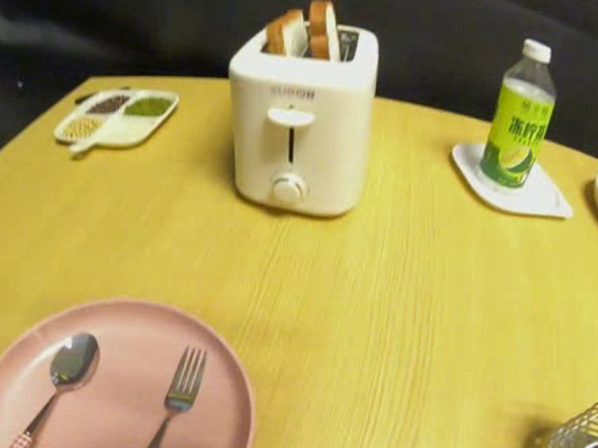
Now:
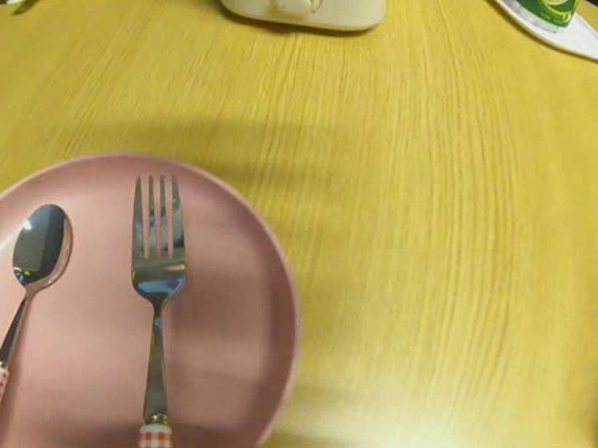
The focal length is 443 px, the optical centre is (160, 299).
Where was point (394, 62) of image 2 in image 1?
[358, 243]
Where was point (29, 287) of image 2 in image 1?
[59, 388]
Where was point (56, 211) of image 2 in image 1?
[90, 339]
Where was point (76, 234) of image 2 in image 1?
[102, 356]
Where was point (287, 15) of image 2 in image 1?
[282, 202]
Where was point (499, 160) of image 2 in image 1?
[428, 319]
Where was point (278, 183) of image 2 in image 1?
[253, 339]
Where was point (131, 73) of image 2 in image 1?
[159, 238]
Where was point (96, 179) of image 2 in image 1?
[123, 318]
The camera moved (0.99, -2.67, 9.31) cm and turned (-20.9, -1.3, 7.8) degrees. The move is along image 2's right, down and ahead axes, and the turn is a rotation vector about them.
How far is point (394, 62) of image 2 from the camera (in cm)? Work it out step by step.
Same point in image 1: (358, 243)
Lens distortion: too large to triangulate
Depth ≈ 24.7 cm
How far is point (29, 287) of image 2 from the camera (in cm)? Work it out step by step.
Same point in image 1: (59, 388)
Lens distortion: too large to triangulate
Depth ≈ 24.9 cm
